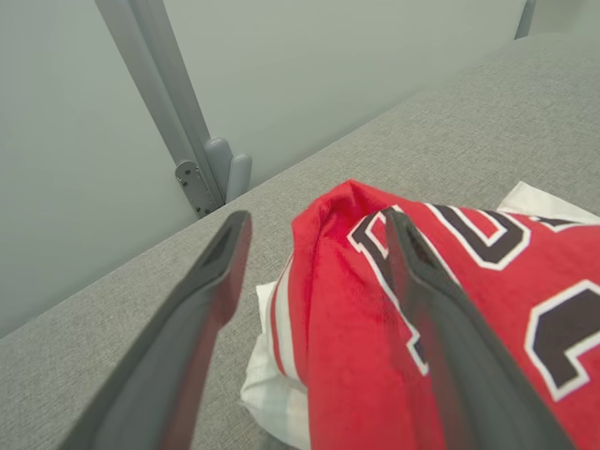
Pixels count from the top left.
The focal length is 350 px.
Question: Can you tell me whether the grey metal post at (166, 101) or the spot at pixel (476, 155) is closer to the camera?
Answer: That would be the spot at pixel (476, 155).

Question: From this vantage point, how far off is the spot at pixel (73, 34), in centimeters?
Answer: The camera is 35.1 cm from the spot at pixel (73, 34).

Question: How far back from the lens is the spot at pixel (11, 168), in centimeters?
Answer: 39.2 cm, roughly.

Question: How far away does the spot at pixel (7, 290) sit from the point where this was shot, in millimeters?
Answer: Close to 470 mm.

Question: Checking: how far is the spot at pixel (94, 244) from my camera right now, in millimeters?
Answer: 508 mm.

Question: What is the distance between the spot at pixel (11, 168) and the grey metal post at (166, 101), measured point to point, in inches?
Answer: About 7.7 in apart.

